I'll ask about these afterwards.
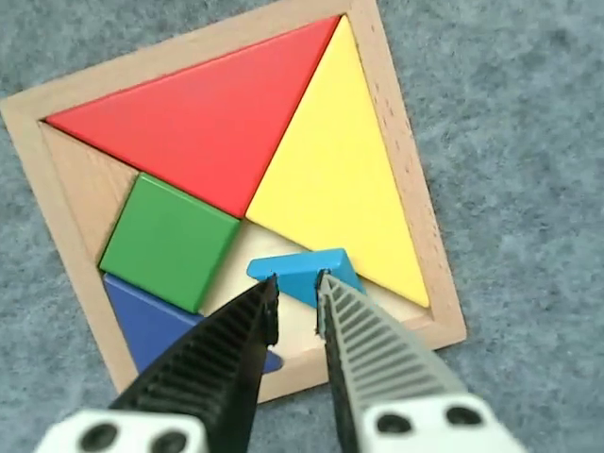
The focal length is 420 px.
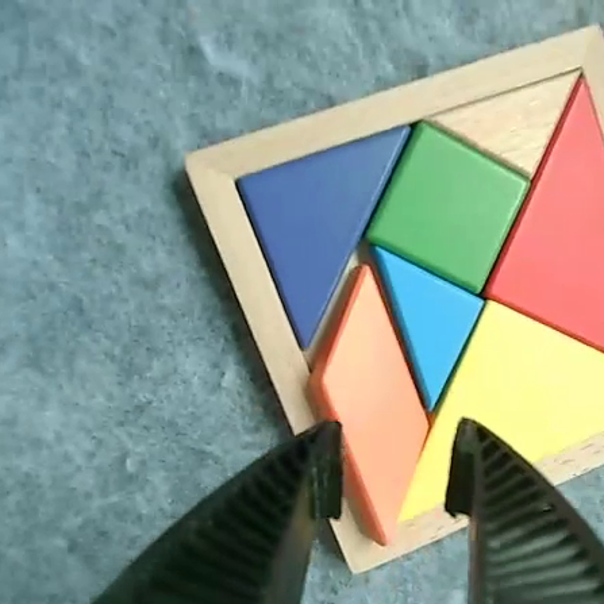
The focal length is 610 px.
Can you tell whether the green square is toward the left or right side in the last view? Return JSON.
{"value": "right"}
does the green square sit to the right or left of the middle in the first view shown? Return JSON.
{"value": "left"}
